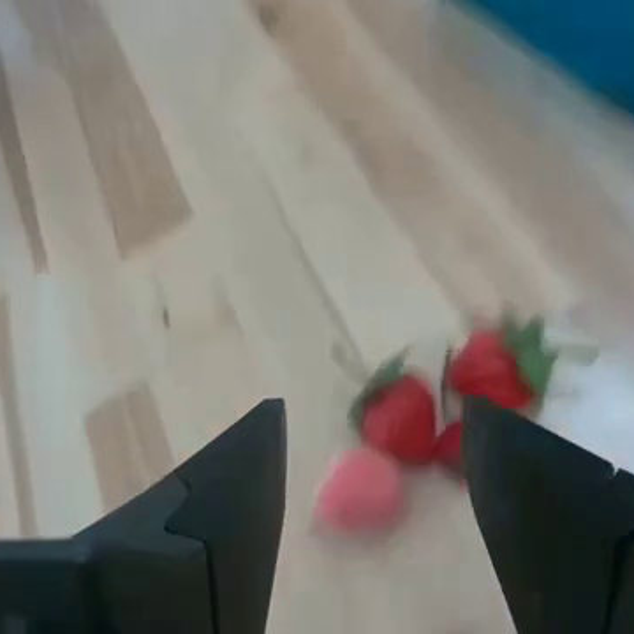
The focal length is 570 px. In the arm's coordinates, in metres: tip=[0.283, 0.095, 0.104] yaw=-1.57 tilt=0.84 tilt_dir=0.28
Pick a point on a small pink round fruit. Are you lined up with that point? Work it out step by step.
Small pink round fruit: pixel (360, 508)
Spot straight below the gripper: (443, 500)
Gap right in the picture ≈ -0.026 m
Gap up in the picture ≈ -0.004 m
Picture right, in the arm's axes = (cos(yaw), sin(yaw)) = (cos(-1.57), sin(-1.57)) = (0.001, -1.000)
Picture up, in the arm's axes = (-sin(yaw), cos(yaw)) = (1.000, 0.001)
Move = gap right × picture right + gap up × picture up = -0.026 × (0.001, -1.000) + (-0.004) × (1.000, 0.001) = (-0.004, 0.026) m
New position = tip + move = (0.283, 0.095) + (-0.004, 0.026) = (0.279, 0.121) m
Distance to move = √((-0.004)² + 0.026²) = 0.026 m
Lined up (within 0.02 m)? 0.026 ≥ 0.02, so no
